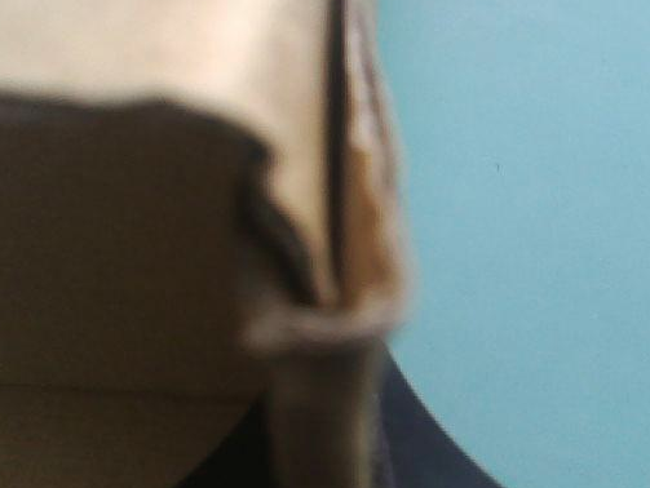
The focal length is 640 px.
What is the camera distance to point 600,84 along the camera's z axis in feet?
0.972

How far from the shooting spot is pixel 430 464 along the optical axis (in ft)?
0.261

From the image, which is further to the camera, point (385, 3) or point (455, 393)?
point (385, 3)

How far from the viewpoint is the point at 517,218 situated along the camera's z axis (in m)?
0.260

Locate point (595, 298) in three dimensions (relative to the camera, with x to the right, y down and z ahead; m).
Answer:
(0.101, 0.020, 0.240)

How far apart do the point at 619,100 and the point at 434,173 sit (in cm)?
9.5

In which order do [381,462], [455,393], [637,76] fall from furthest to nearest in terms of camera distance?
[637,76], [455,393], [381,462]

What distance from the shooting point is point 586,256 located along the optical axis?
0.249 metres

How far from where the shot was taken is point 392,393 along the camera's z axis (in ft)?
0.322

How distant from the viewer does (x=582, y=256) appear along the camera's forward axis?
0.249 m

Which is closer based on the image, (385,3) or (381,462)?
(381,462)

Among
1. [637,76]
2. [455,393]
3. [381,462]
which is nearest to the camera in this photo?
[381,462]

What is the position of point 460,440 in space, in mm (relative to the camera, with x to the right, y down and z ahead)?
(45, 66, 216)

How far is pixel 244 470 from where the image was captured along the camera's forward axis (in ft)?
0.253

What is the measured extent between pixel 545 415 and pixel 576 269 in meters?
0.060

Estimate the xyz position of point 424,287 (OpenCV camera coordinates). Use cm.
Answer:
(3.8, 1.7, 24.6)

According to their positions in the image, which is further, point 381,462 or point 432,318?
point 432,318

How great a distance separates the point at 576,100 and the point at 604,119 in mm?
16

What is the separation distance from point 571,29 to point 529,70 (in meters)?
0.038

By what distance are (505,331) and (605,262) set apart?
1.97 inches

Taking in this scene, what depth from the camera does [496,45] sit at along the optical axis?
1.035 ft

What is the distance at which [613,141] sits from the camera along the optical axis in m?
0.278

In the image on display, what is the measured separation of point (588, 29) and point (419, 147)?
0.115m
